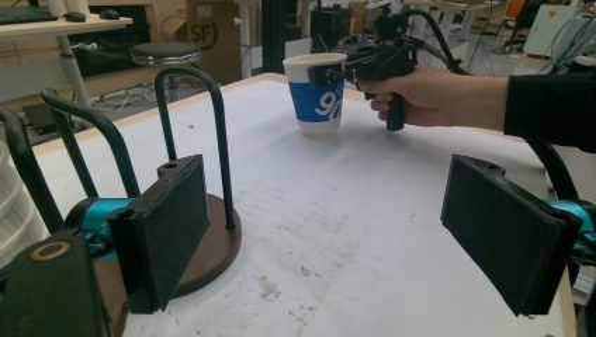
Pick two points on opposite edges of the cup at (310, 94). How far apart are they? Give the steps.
Real size ≈ 6.4 cm
Edge pixels: (291, 94), (342, 94)
Apparent size = 342 - 291 = 51 px
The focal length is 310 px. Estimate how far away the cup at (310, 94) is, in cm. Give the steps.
Depth = focal length · real size / apparent size = 310 · 6.4 / 51 = 38.9 cm
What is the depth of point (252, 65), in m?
2.246
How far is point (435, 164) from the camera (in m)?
0.374
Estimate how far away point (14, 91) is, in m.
1.485
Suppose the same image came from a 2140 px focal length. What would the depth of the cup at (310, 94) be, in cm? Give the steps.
Depth = focal length · real size / apparent size = 2140 · 6.4 / 51 = 268.5 cm
